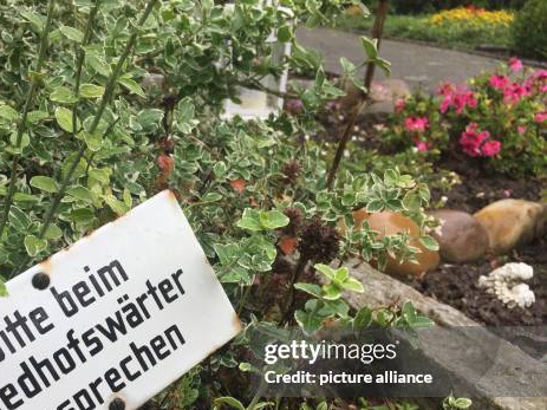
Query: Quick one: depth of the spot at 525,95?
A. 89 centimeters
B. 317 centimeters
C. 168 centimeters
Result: C
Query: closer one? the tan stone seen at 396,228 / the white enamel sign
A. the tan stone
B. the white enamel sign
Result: B
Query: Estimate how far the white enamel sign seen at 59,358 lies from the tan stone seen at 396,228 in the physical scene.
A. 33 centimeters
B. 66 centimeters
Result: B
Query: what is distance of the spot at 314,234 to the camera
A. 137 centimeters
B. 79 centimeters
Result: B
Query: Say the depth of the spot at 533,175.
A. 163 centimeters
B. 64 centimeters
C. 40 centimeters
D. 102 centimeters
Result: A
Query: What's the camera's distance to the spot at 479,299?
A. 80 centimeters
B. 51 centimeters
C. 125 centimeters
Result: C
